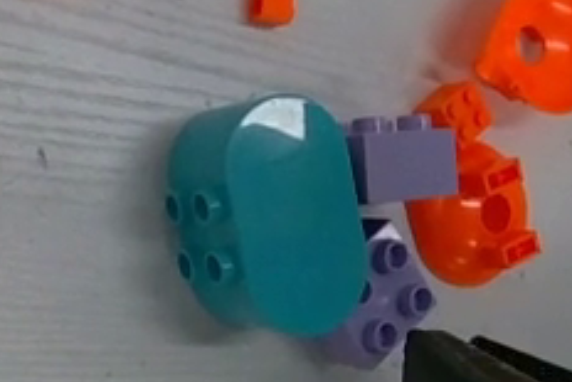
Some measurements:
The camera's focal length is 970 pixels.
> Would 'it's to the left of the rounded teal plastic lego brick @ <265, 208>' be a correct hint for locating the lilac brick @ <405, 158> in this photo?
No.
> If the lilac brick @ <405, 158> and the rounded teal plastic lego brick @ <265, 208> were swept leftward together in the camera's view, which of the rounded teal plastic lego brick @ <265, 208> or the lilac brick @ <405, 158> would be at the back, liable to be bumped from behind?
The lilac brick.
